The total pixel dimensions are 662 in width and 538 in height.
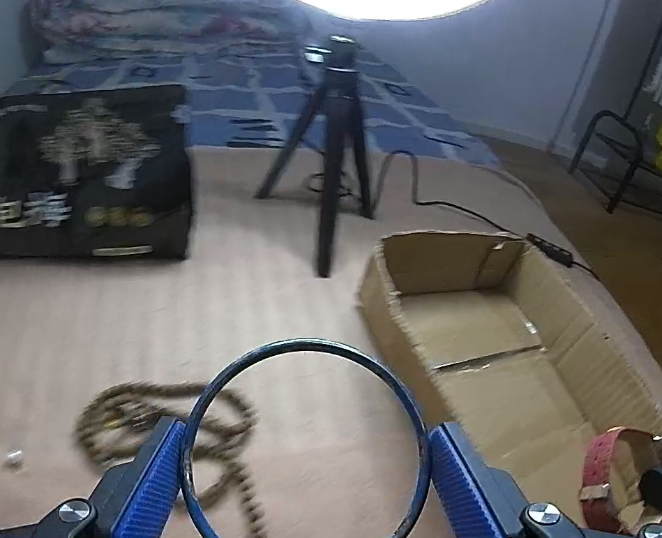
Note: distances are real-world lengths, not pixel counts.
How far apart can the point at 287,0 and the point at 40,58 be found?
64.3 centimetres

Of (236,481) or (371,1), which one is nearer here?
(236,481)

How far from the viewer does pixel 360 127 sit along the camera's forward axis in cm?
38.5

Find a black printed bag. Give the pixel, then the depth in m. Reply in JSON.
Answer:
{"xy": [71, 183], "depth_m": 0.296}

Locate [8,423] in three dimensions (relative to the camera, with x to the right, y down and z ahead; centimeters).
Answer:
(-20.8, 9.4, 20.6)

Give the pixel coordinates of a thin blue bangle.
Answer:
(399, 389)

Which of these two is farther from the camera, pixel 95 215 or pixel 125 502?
pixel 95 215

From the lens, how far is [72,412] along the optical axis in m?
0.226

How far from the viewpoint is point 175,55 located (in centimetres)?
92.3

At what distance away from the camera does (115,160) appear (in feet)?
0.976

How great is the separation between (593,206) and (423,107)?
1.147m

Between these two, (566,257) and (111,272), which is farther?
(566,257)

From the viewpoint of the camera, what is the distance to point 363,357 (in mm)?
128

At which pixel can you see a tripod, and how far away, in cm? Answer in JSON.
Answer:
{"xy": [340, 155], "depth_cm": 35.3}

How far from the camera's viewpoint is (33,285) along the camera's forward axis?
0.298 m

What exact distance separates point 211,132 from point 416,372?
0.486m

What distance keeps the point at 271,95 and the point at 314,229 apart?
45.5cm

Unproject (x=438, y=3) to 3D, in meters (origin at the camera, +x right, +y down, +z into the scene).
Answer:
(0.085, -0.209, 0.282)

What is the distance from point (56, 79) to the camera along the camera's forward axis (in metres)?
0.745

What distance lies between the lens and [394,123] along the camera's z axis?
75.6 centimetres

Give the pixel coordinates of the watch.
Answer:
(615, 469)
